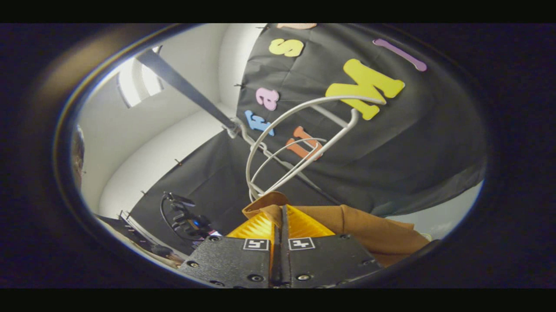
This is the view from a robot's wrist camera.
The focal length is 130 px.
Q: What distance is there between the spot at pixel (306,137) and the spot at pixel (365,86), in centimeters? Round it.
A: 60
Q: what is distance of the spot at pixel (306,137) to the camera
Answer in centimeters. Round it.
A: 90
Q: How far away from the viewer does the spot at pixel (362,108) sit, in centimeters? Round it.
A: 47
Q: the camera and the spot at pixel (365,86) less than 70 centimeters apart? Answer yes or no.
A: Yes.
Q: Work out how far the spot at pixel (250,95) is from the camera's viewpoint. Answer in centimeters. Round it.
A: 87
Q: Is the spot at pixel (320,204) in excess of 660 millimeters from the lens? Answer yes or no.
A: Yes.
